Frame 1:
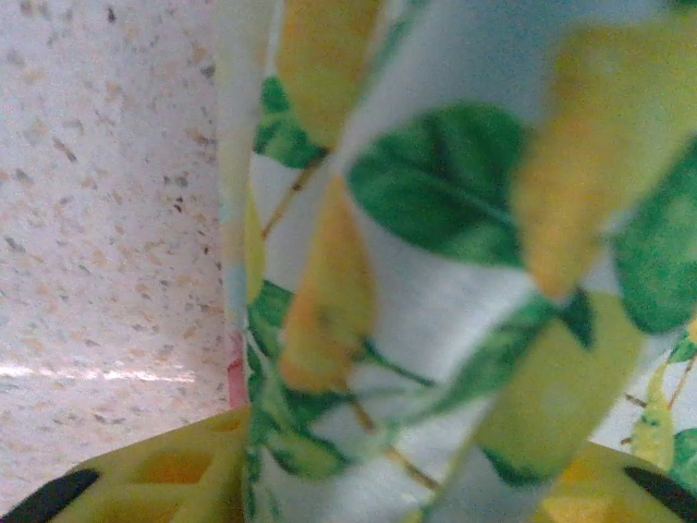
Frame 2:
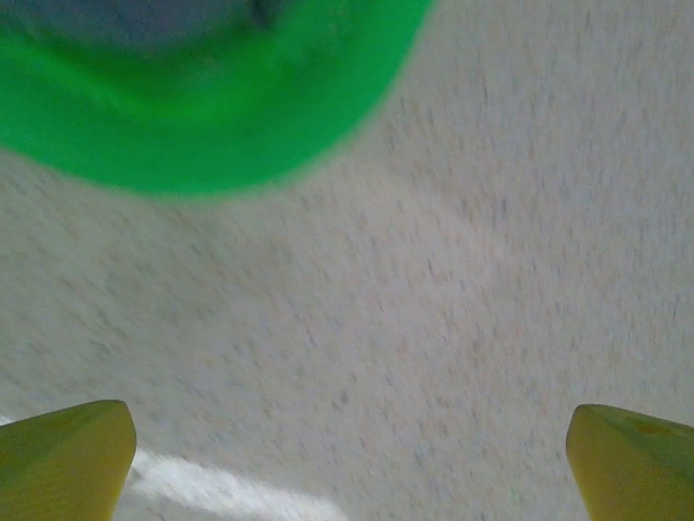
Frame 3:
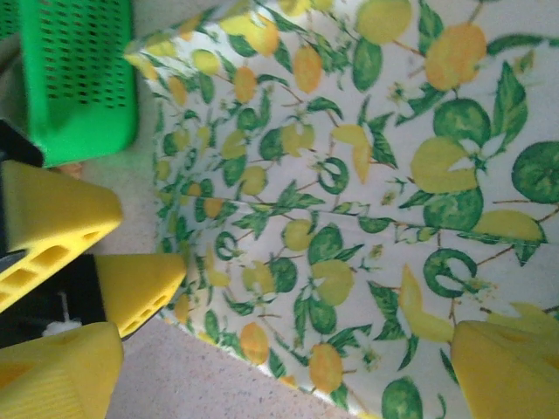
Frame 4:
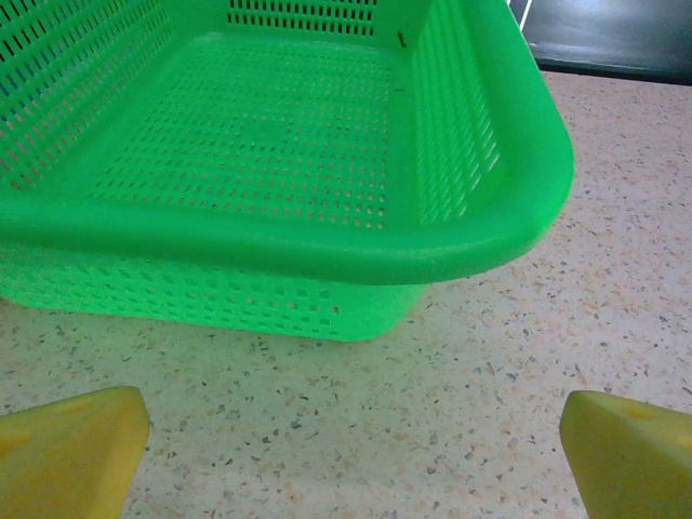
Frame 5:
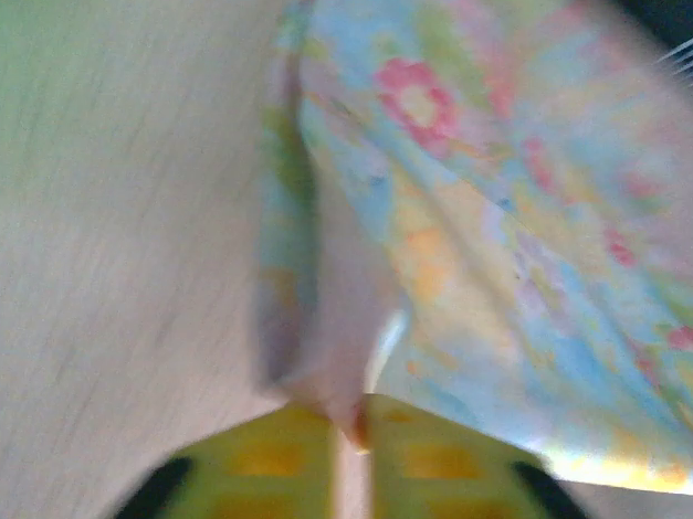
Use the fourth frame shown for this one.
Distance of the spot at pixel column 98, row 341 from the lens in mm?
182 millimeters
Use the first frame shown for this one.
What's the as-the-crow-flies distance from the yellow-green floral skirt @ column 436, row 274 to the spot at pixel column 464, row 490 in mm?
29 millimeters
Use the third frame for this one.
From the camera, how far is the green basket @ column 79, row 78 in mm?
287 millimeters
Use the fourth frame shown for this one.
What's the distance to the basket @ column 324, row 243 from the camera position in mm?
94 millimeters
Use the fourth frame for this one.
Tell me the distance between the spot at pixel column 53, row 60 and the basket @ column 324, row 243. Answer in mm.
238 millimeters
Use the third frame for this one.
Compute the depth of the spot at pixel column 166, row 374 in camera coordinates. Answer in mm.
345 millimeters
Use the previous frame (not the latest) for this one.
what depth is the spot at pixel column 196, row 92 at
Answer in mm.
320 millimeters
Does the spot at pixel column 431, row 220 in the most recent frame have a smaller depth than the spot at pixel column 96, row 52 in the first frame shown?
no
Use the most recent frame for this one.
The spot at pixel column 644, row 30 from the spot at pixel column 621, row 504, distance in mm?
495 millimeters
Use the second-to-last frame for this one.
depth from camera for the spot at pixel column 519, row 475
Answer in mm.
155 millimeters
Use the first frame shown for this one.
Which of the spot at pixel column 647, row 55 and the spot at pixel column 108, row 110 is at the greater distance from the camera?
the spot at pixel column 108, row 110
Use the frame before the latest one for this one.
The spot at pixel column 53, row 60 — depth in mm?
234 millimeters
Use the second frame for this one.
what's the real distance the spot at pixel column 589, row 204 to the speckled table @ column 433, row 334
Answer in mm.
131 millimeters
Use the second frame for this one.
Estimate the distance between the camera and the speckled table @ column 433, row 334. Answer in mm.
251 millimeters
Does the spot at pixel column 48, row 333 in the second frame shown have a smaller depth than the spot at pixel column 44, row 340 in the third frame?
no
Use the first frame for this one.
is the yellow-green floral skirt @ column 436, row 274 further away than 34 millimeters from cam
yes
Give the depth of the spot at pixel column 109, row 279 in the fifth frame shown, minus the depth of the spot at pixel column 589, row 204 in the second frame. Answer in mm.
-81 millimeters
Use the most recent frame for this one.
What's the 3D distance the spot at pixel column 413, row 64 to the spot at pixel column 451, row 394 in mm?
214 millimeters
